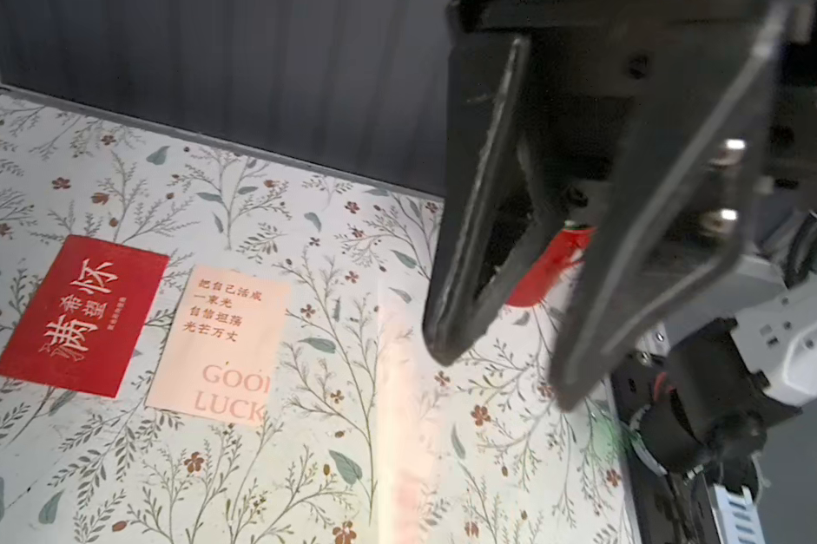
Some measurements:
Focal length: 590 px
Question: how long the red postcard near (91, 304) is?
A. 255 millimetres
B. 72 millimetres
C. 135 millimetres
D. 38 millimetres
Answer: C

Question: how wide is the red postcard near (91, 304), more than 220 millimetres?
A. No
B. Yes
Answer: A

Question: Find the depth of the red postcard near (91, 304).
A. 254 millimetres
B. 359 millimetres
C. 506 millimetres
Answer: C

